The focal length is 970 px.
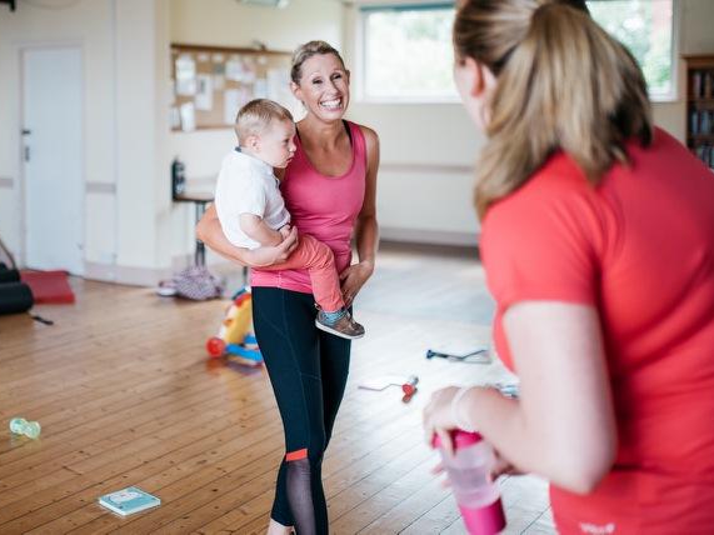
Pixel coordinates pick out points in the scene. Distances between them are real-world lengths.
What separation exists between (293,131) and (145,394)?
106 inches

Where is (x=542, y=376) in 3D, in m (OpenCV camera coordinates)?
(0.19, 0.11, 1.00)

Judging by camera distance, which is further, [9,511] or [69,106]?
[69,106]

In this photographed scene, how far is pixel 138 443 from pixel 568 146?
11.4 ft

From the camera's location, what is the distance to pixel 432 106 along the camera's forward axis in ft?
33.7

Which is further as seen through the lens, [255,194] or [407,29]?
[407,29]

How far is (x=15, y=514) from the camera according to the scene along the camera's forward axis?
3393 mm

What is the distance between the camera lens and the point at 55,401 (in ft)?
15.6

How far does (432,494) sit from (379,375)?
1.72 meters

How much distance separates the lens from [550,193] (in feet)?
3.35

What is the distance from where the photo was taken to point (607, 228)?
1.02 m

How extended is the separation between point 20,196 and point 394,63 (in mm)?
4275

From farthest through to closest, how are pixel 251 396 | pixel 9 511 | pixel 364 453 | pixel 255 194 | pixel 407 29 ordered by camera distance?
pixel 407 29 → pixel 251 396 → pixel 364 453 → pixel 9 511 → pixel 255 194

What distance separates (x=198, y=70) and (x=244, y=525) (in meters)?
5.75

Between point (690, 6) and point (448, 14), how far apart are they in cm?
253

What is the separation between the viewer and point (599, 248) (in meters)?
1.01

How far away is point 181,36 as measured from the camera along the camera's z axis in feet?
26.8

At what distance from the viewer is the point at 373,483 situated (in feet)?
12.3

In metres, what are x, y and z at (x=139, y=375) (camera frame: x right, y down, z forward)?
(-1.19, 0.59, 5.29)

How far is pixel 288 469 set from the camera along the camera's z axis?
2490 millimetres

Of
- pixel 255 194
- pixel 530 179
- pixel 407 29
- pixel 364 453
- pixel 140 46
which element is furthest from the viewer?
pixel 407 29

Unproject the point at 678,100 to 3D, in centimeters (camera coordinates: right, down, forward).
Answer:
(300, -156, 910)

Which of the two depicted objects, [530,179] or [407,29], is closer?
[530,179]
